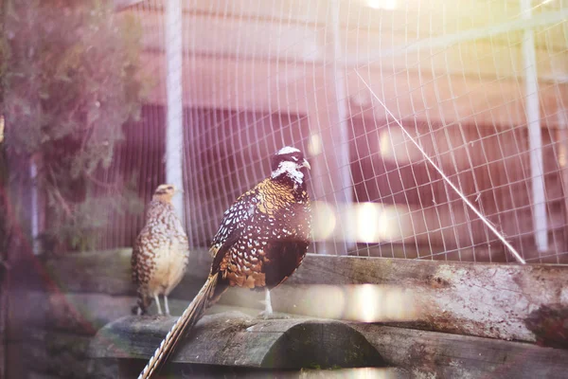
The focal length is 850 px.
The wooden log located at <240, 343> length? Around 63 cm.
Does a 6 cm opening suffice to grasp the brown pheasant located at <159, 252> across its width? No.
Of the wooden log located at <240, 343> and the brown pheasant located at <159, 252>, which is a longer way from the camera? The brown pheasant.
